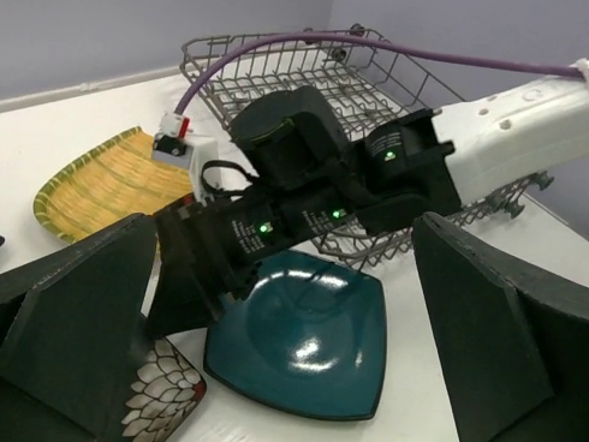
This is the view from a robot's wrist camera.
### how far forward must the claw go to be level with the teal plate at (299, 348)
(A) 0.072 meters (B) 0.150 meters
A

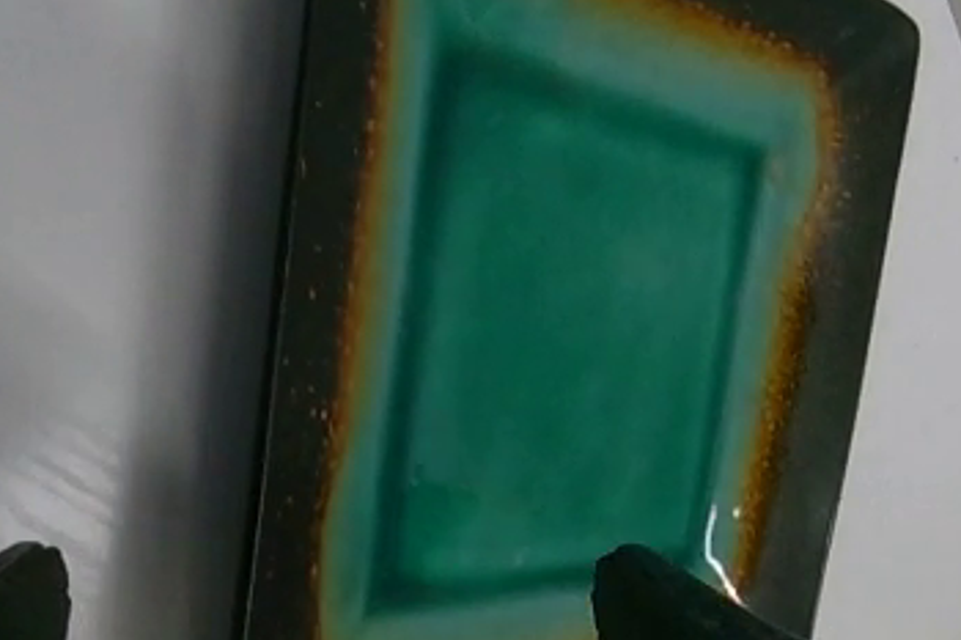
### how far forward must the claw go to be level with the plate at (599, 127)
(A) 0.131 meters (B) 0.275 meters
A

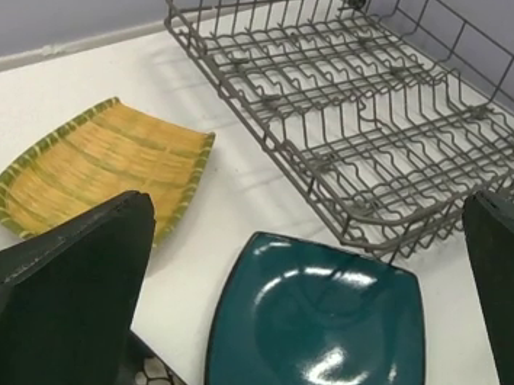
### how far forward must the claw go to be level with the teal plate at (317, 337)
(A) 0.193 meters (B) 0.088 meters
B

